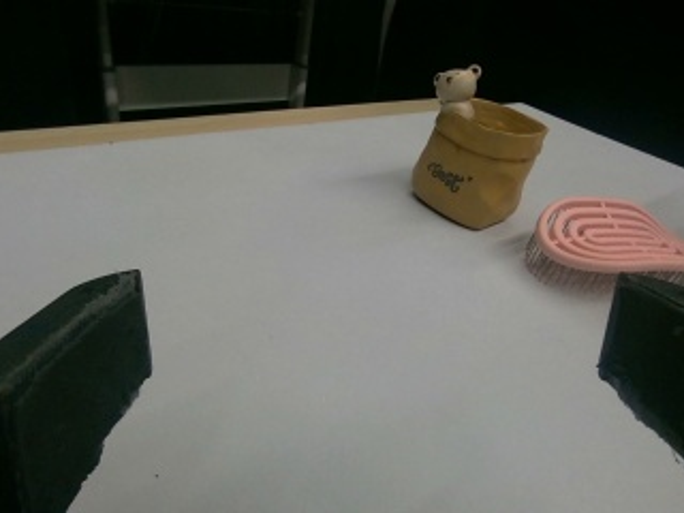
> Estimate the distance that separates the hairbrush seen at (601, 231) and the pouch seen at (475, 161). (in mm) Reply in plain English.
Going straight from the hairbrush seen at (601, 231) to the pouch seen at (475, 161) covers 96mm.
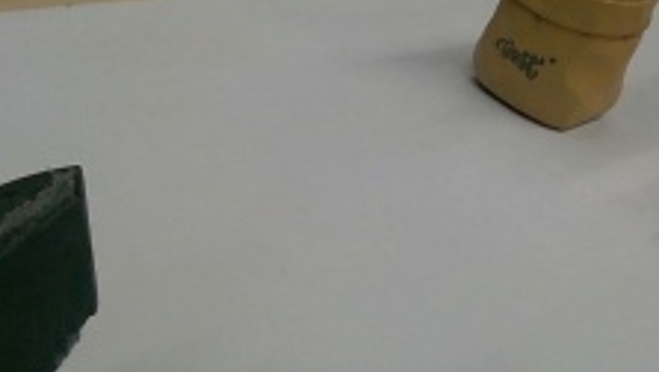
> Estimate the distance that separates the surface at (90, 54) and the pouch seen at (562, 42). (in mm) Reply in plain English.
Going straight from the surface at (90, 54) to the pouch seen at (562, 42) covers 252mm.
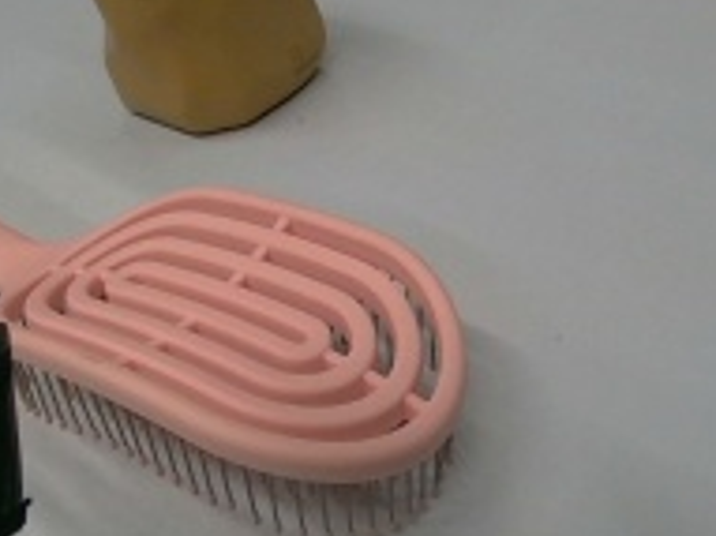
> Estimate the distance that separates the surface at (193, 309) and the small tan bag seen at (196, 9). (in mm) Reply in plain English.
Going straight from the surface at (193, 309) to the small tan bag seen at (196, 9) covers 133mm.
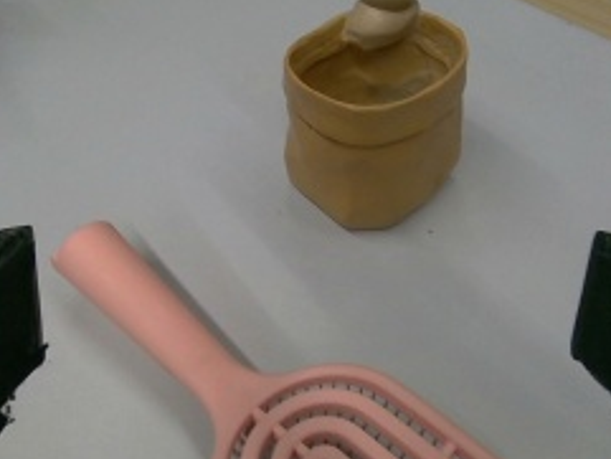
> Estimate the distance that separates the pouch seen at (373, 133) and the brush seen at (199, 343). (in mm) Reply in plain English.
Going straight from the pouch seen at (373, 133) to the brush seen at (199, 343) covers 104mm.
